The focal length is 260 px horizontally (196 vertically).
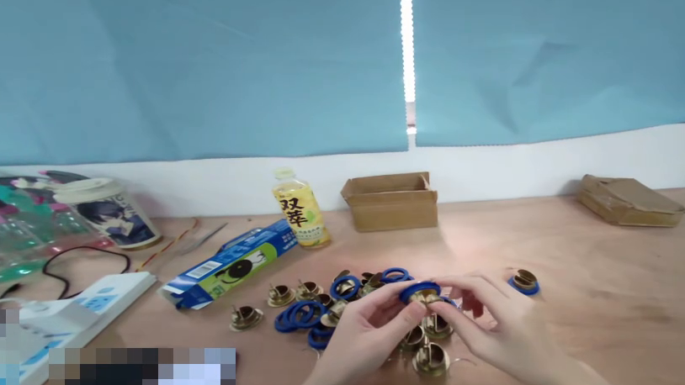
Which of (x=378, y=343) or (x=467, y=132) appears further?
(x=467, y=132)

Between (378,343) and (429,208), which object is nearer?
(378,343)

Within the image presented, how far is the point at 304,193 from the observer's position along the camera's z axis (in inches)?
18.89

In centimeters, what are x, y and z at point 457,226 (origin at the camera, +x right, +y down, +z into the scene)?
(23.8, 9.2, 51.0)

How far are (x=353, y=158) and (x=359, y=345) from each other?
515 millimetres

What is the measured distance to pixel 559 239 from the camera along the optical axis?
1.302ft

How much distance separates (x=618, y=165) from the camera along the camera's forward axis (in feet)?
1.643

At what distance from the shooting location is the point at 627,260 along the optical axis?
31.4 centimetres

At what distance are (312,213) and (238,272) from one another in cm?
17.4

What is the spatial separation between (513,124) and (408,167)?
10.37 inches

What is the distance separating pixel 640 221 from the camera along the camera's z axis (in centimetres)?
36.8

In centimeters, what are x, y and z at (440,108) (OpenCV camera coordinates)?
(20.3, -23.1, 53.8)

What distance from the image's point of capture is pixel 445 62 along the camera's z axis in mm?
502

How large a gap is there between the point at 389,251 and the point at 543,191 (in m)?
0.437

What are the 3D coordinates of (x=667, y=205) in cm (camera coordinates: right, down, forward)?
(59.3, 2.6, 34.8)

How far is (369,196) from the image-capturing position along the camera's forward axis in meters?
0.499

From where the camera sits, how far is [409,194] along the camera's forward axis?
0.477m

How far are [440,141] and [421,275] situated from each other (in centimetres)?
38.4

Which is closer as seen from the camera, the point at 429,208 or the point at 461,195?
the point at 429,208

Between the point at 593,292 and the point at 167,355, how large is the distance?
0.587 metres

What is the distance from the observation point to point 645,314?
0.230 metres
